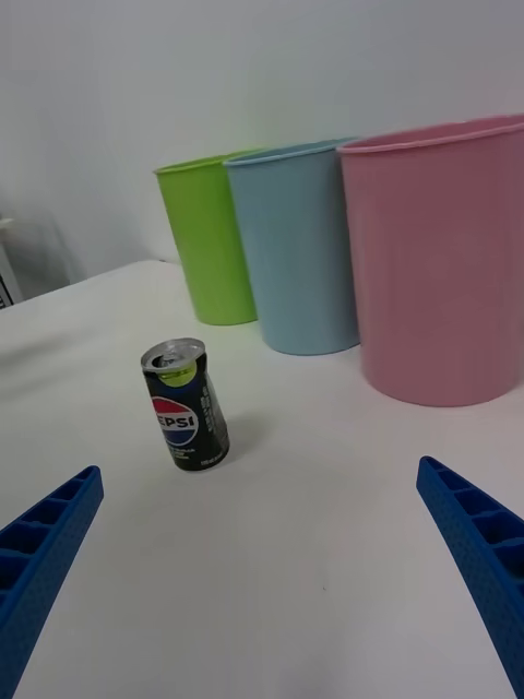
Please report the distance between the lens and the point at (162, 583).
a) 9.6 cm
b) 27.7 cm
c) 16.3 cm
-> b)
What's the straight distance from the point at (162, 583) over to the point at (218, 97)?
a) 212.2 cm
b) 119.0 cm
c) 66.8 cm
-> c)
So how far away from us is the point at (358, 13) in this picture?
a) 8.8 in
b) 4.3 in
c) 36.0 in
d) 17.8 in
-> d)
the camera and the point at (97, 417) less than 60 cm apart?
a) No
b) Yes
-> b)
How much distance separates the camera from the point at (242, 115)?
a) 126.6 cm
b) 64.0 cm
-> b)
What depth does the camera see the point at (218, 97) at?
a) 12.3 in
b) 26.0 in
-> b)
